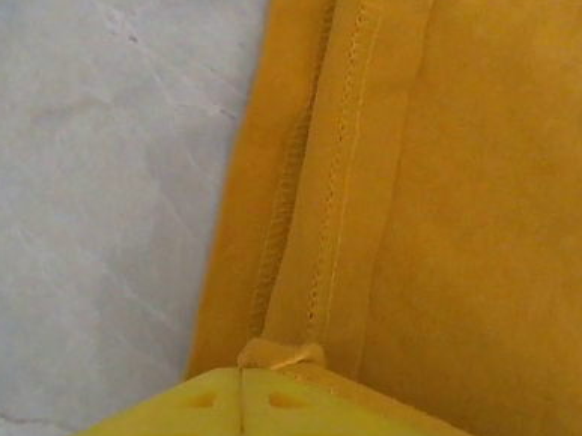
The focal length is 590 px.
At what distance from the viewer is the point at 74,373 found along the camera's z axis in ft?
0.513

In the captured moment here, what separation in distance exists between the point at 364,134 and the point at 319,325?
0.164 feet

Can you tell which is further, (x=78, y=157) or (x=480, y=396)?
(x=480, y=396)

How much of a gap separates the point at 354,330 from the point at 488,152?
61 mm

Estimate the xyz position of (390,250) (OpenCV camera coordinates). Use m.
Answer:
(0.027, 0.009, 0.165)

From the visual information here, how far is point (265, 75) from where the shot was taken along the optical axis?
153 mm

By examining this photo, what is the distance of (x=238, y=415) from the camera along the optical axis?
7.5cm

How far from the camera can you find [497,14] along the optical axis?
16.4 centimetres

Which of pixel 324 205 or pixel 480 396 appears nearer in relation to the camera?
pixel 324 205

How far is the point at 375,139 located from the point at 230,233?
45 millimetres

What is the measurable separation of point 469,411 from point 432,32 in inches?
4.16

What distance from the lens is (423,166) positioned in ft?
0.540

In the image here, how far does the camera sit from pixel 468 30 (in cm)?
16.3

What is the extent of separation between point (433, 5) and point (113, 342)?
0.126 meters

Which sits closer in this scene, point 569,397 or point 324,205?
point 324,205

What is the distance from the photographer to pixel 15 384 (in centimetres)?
15.4

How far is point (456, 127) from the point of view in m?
0.165

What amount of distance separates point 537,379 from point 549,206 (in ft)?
0.161

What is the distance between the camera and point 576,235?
0.173 meters

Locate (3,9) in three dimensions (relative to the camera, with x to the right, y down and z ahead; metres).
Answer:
(-0.075, -0.054, 0.145)

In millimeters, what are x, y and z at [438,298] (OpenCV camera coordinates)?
(40, 22, 169)
